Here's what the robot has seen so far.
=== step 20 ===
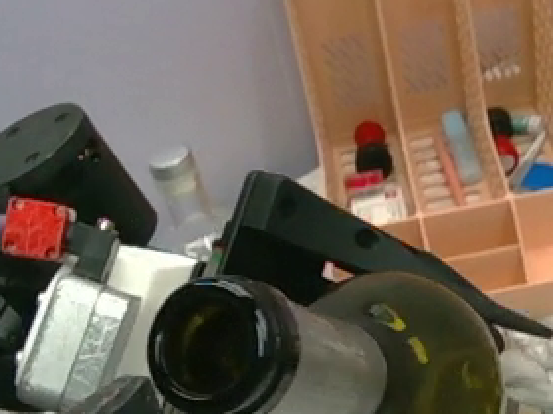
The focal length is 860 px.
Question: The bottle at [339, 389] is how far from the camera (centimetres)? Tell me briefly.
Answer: Depth: 19.5 centimeters.

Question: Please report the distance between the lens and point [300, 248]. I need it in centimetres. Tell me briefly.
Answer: Approximately 31.6 centimeters.

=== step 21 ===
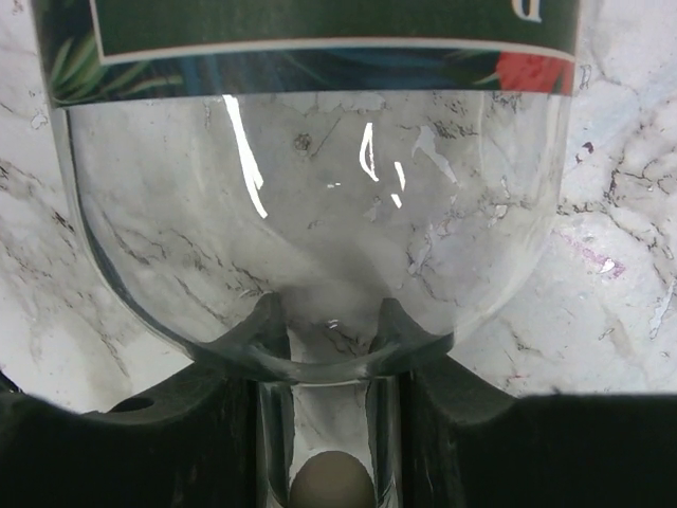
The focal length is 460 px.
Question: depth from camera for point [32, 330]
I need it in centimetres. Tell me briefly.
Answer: Approximately 17.0 centimeters.

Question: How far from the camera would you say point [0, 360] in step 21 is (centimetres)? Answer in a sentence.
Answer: I'd say 17.5 centimeters.

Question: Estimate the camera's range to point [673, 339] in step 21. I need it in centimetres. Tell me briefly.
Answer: Somewhere near 14.1 centimeters.

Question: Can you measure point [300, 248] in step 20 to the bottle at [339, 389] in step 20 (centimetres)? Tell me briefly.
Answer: Estimated: 12.4 centimeters.

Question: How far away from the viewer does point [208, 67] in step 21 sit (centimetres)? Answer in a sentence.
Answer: It's 6.7 centimeters away.

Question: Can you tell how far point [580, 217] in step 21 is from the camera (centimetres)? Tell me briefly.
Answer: About 13.5 centimeters from the camera.

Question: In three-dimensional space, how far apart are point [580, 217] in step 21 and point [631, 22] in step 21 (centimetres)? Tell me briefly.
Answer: 5.4 centimeters

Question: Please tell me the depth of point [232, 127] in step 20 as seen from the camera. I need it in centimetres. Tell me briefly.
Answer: Close to 95.6 centimeters.

